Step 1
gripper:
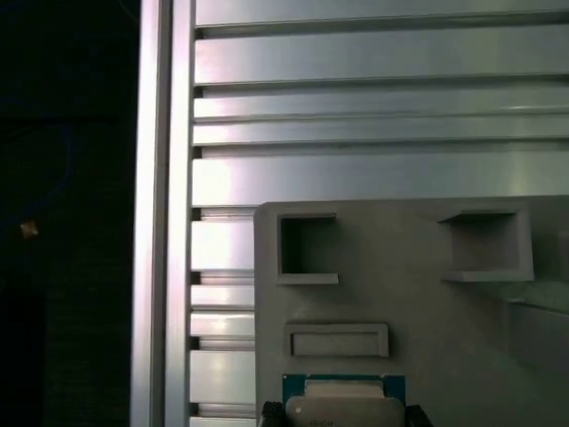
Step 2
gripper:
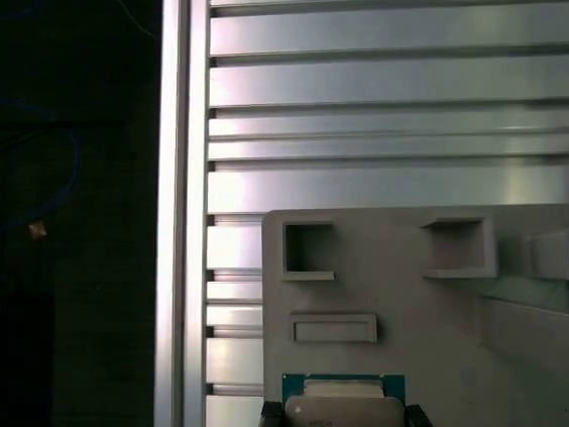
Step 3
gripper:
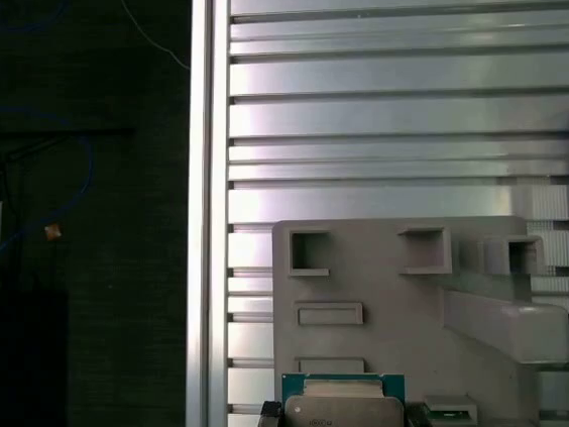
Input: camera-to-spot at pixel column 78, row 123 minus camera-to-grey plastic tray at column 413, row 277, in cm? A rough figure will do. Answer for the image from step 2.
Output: roughly 89cm
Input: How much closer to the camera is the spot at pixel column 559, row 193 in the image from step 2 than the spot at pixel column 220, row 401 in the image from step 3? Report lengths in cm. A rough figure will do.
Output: 7cm
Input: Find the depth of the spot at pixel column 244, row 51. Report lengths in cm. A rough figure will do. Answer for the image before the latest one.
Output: roughly 30cm
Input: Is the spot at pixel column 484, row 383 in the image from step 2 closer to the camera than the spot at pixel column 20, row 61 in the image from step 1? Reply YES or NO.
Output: YES
